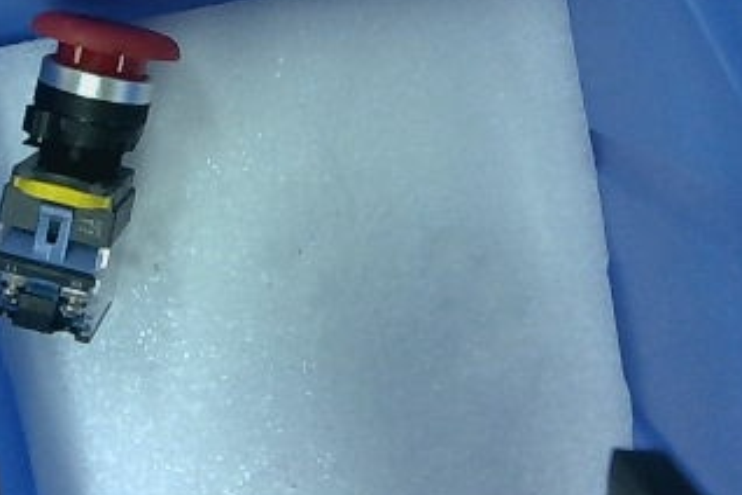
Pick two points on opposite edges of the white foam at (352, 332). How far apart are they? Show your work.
Physical span ≈ 16.5 cm
Endpoints: (15, 383), (608, 295)
Apparent span = √((608 − 15)² + (383 − 295)²) = 599 px
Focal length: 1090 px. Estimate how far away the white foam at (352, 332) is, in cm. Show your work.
Depth = focal length × physical span / apparent span = 1090 × 16.5 / 599 = 30.0 cm
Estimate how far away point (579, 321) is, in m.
0.293
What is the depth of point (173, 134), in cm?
29.5
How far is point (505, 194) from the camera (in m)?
0.290
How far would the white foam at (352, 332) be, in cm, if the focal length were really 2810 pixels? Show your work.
Depth = focal length × physical span / apparent span = 2810 × 16.5 / 599 = 77.4 cm
